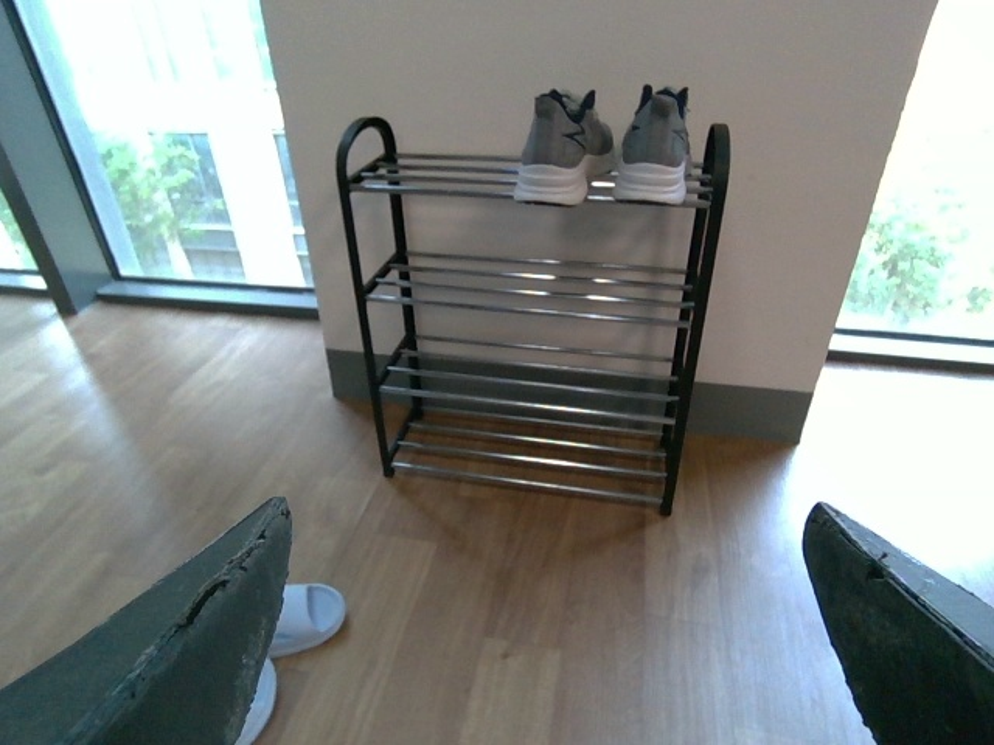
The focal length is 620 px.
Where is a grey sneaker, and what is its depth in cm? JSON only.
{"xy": [570, 146], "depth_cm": 71.4}
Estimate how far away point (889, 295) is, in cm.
138.4
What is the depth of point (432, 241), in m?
1.13
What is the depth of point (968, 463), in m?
1.08
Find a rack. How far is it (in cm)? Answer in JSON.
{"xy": [578, 441], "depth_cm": 116.5}
